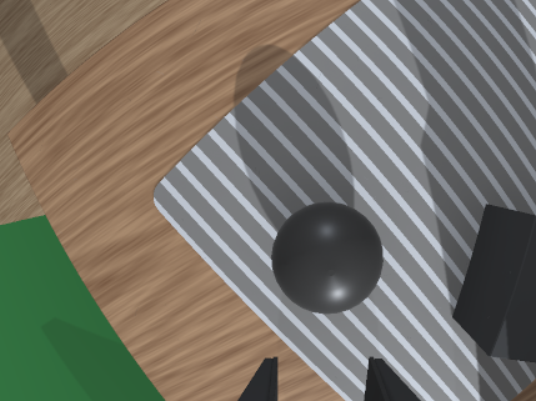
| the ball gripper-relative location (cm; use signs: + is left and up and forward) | (-0.8, 1.7, 8.6) |
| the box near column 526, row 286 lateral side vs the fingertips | right |
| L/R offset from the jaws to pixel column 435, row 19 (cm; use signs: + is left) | -9.1 |
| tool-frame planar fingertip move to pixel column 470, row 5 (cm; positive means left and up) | (-12.0, 18.8) |
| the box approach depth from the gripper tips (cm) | 8.2 |
